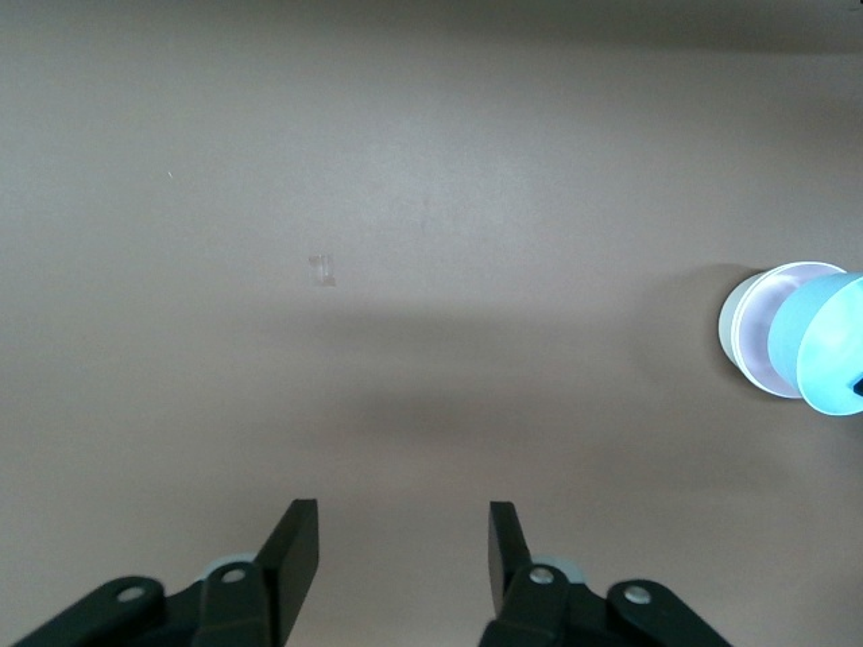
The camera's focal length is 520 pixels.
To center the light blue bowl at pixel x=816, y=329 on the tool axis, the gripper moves 0.291 m to the right and 0.043 m up.
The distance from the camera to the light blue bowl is 0.382 m.
